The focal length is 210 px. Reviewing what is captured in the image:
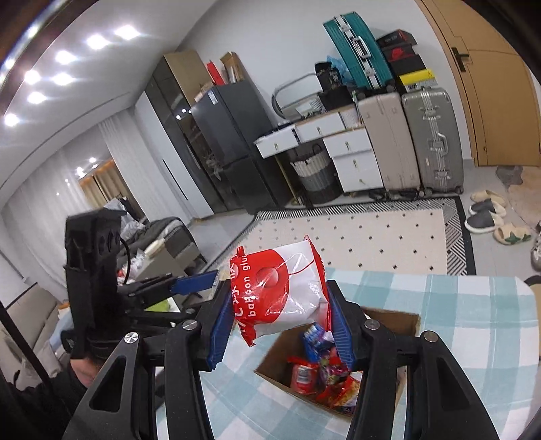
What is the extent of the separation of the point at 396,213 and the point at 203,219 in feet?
9.92

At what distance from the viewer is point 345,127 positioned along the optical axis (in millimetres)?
1323

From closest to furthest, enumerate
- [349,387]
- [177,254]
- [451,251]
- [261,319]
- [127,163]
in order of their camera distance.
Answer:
1. [261,319]
2. [349,387]
3. [451,251]
4. [177,254]
5. [127,163]

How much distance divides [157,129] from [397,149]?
3.13 m

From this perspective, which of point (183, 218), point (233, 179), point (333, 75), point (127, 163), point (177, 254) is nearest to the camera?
point (333, 75)

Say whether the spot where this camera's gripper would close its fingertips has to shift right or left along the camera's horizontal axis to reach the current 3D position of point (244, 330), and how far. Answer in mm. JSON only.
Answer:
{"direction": "left", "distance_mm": 19}

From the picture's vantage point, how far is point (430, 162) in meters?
1.09

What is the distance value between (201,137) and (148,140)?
1.40 metres

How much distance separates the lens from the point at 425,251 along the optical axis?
898 mm

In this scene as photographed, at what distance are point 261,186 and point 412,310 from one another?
1.95 m

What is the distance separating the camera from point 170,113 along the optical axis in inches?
84.62

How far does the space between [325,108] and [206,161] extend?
5.584 feet

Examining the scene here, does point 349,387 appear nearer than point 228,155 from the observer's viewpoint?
Yes

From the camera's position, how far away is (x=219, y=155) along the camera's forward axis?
7.015 ft

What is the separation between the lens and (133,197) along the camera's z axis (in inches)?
112.37

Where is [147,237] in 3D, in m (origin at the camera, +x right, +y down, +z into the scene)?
(-1.186, 0.025, 1.594)

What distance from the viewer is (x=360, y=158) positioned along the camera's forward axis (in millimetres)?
1414

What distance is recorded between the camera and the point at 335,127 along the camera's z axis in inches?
53.07

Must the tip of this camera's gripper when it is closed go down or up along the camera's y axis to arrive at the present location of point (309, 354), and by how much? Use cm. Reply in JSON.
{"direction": "down", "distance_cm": 15.2}

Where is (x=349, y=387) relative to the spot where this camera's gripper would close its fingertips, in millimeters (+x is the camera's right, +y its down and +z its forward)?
(79, 138, 50)

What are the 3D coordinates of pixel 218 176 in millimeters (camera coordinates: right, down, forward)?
(-786, -742, 2521)

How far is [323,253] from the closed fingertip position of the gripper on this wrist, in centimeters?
121.5

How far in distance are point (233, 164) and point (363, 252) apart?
1.63 m

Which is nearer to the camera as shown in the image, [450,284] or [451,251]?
[450,284]

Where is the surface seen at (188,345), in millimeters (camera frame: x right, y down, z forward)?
(-34, 41, 64)

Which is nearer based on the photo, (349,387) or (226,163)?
(349,387)

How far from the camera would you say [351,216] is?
1504 millimetres
